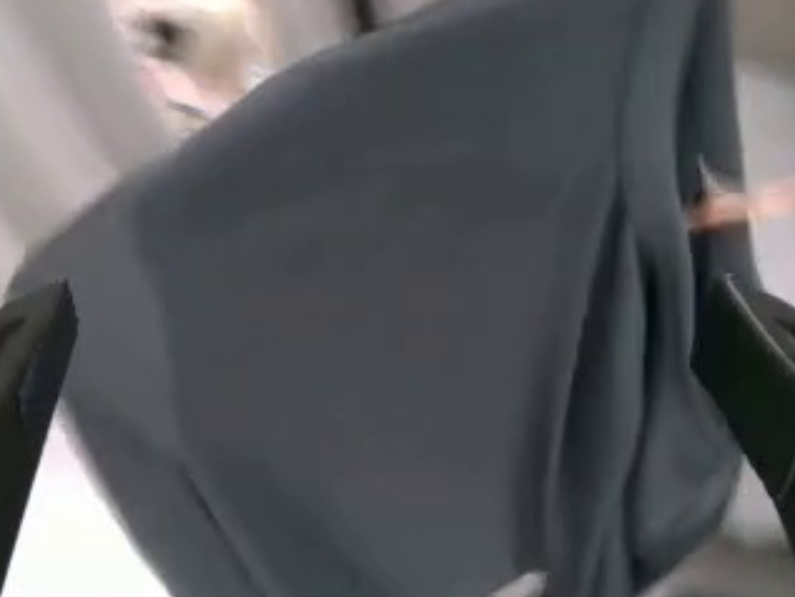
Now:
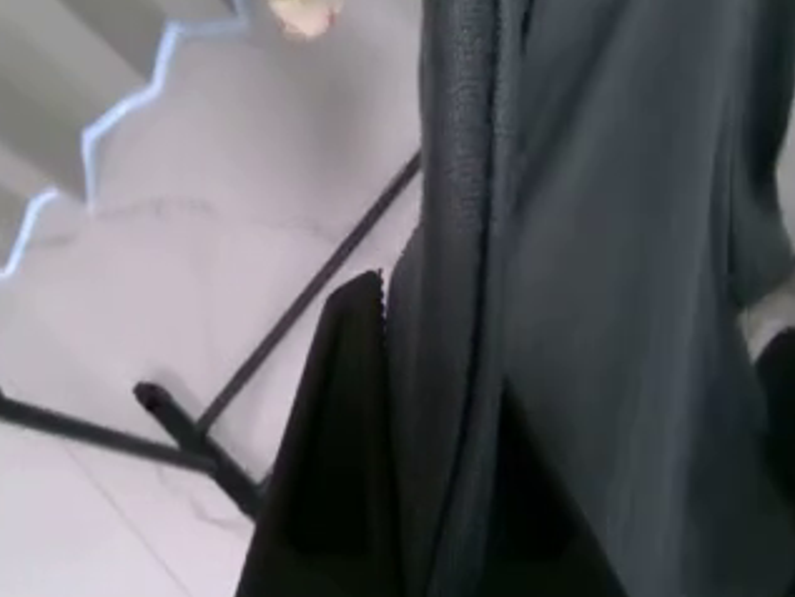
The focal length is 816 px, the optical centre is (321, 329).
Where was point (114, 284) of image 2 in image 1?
[43, 522]
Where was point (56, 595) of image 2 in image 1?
out of view
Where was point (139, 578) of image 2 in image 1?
out of view
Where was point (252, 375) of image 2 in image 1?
out of view
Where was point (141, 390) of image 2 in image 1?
out of view
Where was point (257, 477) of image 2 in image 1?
out of view
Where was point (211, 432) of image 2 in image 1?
out of view
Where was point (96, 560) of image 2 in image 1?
out of view
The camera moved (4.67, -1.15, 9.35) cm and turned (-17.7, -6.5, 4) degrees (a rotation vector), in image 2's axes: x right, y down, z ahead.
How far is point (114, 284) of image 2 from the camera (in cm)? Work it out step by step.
In image 1: (43, 522)
Lens distortion: small
Without the rotation = (43, 522) rotated by (17.7, 6.5, -4) degrees = (154, 279)
Shift in x = 154 - 114 = 40 px
Pixels from centre = 154 - 321 = -167 px
Depth = (focal length * move right - pixels from centre * move ahead) / shift = (816 * 4.67 - (-167) * 9.35) / 40 = (3810.72 - (-1561.45)) / 40 = 5372.17 / 40 = 134.3 cm
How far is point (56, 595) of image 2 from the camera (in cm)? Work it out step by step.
In image 1: out of view, so can't triangulate
Depth by eye ~ 121.9 cm
